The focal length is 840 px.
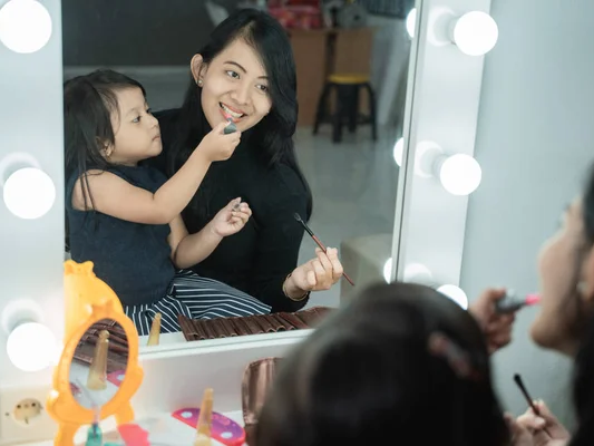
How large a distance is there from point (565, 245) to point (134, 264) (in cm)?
41

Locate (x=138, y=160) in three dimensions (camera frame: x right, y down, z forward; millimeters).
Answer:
(-149, -59, 787)

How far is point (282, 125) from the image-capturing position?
2.74 feet

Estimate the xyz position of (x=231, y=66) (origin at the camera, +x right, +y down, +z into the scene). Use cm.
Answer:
(-6, -15, 81)

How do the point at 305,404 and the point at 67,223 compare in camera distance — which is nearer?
the point at 305,404

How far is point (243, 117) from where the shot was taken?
2.69ft

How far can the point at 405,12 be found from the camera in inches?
33.8

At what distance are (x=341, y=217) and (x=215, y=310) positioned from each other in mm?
163

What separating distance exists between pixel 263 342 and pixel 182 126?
0.24 meters

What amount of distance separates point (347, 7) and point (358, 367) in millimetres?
493

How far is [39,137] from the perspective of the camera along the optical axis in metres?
0.72

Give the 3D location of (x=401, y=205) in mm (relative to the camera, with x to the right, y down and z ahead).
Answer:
(113, -19, 906)

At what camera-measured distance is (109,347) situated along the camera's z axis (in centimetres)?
79

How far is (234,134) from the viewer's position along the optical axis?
2.69ft

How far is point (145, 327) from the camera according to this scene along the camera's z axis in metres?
0.83

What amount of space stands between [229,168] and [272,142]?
5 centimetres

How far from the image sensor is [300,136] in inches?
33.3

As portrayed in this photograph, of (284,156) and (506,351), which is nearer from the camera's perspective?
(284,156)

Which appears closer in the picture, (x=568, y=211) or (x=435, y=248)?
(x=568, y=211)

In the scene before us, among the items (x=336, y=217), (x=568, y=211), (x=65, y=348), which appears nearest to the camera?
(x=568, y=211)

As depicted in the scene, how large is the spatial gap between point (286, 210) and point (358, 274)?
4.2 inches

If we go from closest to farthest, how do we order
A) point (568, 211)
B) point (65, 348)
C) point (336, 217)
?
point (568, 211), point (65, 348), point (336, 217)

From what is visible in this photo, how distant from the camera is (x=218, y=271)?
0.85 meters
